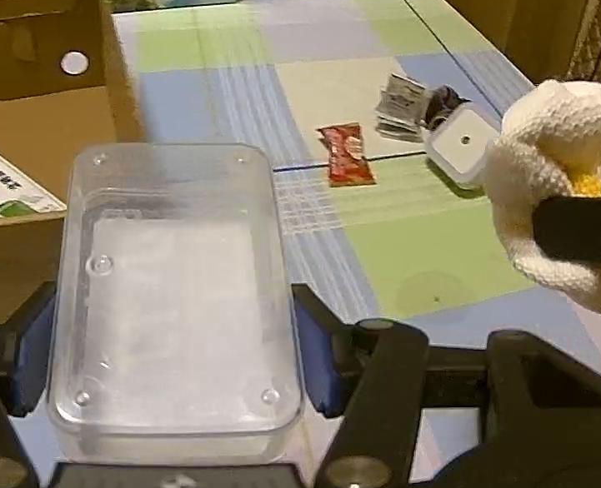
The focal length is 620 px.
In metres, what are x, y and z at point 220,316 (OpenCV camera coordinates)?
(-0.017, 0.016, 0.138)

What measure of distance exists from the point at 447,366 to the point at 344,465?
1.32 inches

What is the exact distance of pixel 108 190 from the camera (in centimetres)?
15.5

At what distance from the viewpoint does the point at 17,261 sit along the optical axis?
0.286 metres

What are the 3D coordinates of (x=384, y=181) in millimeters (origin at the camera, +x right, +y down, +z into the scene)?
(74, -52, 540)

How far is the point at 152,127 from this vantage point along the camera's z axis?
559mm

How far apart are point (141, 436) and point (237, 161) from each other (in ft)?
0.264

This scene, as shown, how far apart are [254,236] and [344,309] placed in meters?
0.289

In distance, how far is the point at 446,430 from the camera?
36.2 cm

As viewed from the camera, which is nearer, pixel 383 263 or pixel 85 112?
pixel 383 263

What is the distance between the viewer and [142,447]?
0.121 m

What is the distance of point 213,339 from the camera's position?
0.134m

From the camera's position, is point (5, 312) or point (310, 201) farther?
point (310, 201)

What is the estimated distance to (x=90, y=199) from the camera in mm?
152

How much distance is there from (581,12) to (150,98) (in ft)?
3.195

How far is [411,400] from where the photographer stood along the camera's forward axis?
84mm

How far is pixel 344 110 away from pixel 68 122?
0.887ft

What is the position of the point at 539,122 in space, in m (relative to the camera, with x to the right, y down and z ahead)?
(0.072, -0.033, 0.173)

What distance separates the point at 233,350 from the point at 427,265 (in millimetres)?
358

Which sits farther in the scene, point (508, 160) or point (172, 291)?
point (508, 160)

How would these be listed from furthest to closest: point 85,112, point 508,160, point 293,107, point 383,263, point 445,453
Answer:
point 293,107
point 85,112
point 383,263
point 445,453
point 508,160

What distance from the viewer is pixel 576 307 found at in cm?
45.0

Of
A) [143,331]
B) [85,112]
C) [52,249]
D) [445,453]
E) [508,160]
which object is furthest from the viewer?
[85,112]
